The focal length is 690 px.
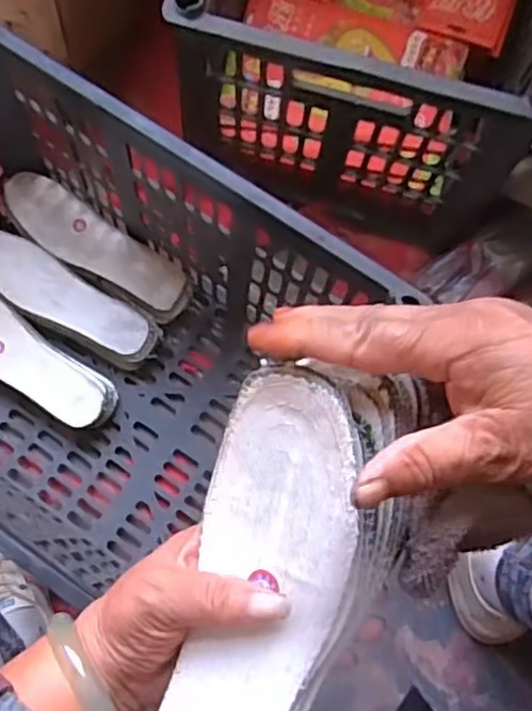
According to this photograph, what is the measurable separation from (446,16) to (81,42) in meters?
0.405

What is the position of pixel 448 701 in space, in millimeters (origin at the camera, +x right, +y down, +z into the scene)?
(196, 378, 740)

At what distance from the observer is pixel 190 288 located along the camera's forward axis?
813mm

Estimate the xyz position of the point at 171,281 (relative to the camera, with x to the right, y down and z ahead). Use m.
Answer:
(-0.111, -0.079, 0.799)

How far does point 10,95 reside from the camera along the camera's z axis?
2.243 feet

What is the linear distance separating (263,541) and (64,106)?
48.6 cm

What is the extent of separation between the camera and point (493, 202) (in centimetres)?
76.6

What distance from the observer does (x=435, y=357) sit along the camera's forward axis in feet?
0.877

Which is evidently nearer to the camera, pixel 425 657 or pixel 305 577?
pixel 305 577

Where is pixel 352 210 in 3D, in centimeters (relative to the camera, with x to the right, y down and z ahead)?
(9.6, -16.3, 87.0)

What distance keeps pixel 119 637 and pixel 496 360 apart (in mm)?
198

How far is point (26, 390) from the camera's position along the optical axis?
75.1cm

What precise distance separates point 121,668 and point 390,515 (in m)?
0.143

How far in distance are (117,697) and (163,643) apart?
0.042 m

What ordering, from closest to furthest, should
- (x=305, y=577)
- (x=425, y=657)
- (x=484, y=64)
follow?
(x=305, y=577) < (x=425, y=657) < (x=484, y=64)

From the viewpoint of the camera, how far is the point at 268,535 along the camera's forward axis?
0.303 metres

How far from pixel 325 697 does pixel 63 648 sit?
1.682ft

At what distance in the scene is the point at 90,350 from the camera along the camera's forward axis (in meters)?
0.805

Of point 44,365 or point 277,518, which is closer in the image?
point 277,518

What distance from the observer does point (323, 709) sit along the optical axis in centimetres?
73.4

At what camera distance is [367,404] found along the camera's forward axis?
11.56 inches

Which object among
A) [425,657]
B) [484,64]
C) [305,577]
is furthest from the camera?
[484,64]
